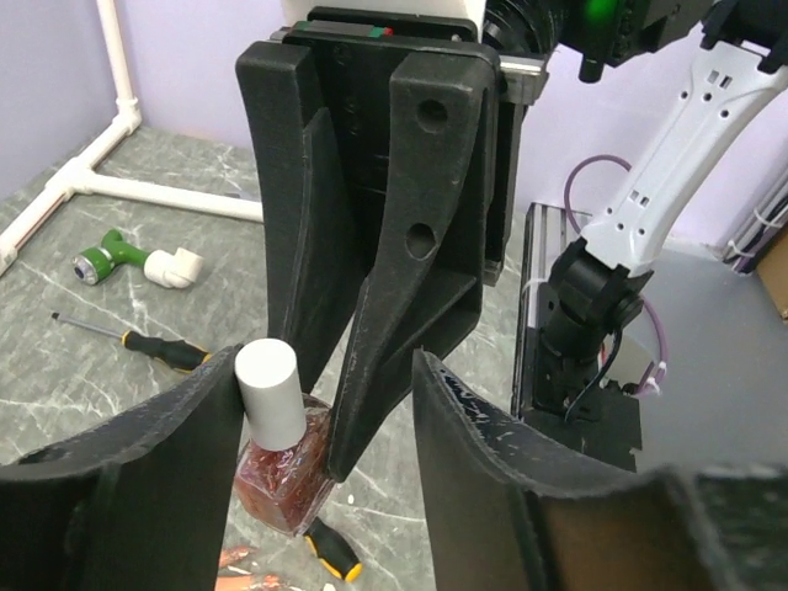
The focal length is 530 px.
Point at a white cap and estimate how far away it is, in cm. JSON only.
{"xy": [265, 360], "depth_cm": 13.4}
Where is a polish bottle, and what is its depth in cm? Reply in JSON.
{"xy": [283, 485], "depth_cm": 15.3}
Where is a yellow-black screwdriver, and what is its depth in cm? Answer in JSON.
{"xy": [179, 353], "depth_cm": 53.8}
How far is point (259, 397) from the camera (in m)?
0.131
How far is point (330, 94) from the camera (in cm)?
15.3
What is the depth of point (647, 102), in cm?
68.8
